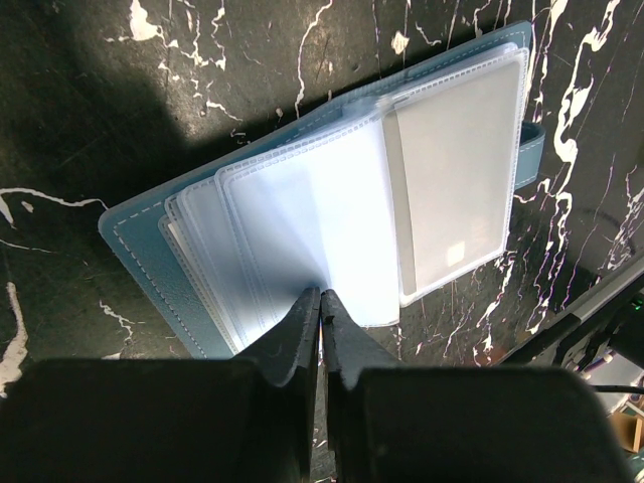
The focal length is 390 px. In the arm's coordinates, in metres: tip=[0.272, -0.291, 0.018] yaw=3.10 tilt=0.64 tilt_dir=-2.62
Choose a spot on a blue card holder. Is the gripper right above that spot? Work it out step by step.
Blue card holder: at (133, 226)
Where the gripper would land: (307, 285)
Error right in the picture ≈ -0.056 m
Error up in the picture ≈ 0.046 m
Picture right, in the arm's axes = (cos(yaw), sin(yaw)) = (cos(3.10), sin(3.10)) = (-0.999, 0.042)
Picture up, in the arm's axes = (-sin(yaw), cos(yaw)) = (-0.042, -0.999)
Move = error right * picture right + error up * picture up = -0.056 * (-0.999, 0.042) + 0.046 * (-0.042, -0.999) = (0.054, -0.048) m
Goal = tip + move = (0.272, -0.291) + (0.054, -0.048) = (0.326, -0.339) m
Length of the move = sqrt(0.054^2 + (-0.048)^2) = 0.072 m
Lined up (within 0.02 m)? 0.072 >= 0.02, so no
